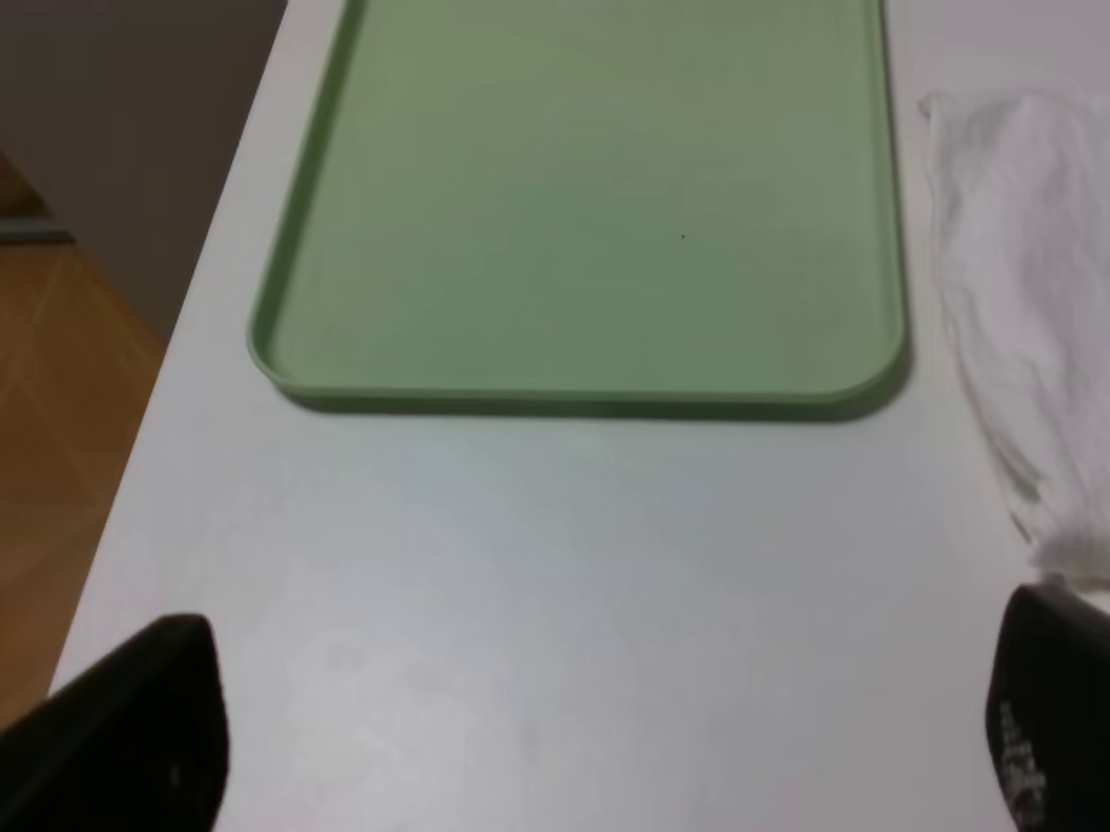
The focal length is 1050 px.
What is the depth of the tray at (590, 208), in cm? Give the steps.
Actual size ≈ 25.5 cm
Edge pixels: (287, 209), (895, 209)
Size in pixels = 895 - 287 = 608 px
Depth = focal length * actual size / size in pixels = 1050 * 25.5 / 608 = 44.0 cm
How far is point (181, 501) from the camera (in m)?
0.396
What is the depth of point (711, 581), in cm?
35.4
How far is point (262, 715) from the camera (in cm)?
35.0
